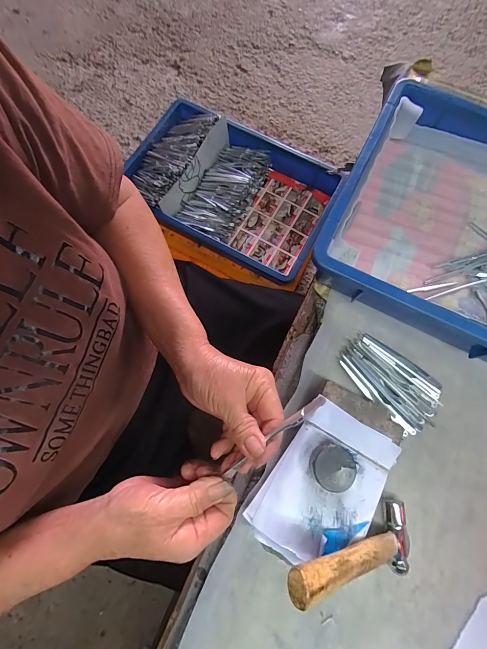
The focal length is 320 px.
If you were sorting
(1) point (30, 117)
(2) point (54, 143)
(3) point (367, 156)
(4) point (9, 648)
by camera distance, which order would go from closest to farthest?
(1) point (30, 117)
(2) point (54, 143)
(3) point (367, 156)
(4) point (9, 648)

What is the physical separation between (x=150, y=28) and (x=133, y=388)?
131.5cm

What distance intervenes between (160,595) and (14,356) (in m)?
0.804

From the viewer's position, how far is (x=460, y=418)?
35.6 cm

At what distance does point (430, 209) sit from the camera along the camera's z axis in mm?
411

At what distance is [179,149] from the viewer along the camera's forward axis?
0.647m

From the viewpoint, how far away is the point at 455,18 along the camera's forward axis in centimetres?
104.0

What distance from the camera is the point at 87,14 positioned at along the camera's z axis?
1.067 meters

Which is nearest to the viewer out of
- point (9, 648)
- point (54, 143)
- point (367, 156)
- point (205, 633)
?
point (54, 143)

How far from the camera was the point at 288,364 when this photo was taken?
0.382m

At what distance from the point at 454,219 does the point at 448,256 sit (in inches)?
2.17

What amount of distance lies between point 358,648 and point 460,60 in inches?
61.59

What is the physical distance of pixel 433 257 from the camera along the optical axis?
396mm

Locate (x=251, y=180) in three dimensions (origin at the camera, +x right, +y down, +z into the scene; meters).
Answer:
(0.019, -0.314, 0.686)

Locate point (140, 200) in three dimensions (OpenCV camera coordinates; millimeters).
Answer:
(-104, -127, 324)

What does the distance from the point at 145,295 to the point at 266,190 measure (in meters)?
0.529

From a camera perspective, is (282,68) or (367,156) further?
(282,68)

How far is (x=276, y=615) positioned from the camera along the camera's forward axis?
31.8 cm

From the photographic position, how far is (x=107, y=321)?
269 millimetres

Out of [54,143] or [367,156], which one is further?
[367,156]

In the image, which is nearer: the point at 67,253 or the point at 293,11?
the point at 67,253

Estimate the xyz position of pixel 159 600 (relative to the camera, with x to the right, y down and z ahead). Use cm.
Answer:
(-18.9, 62.4, 76.3)

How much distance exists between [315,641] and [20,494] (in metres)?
0.294
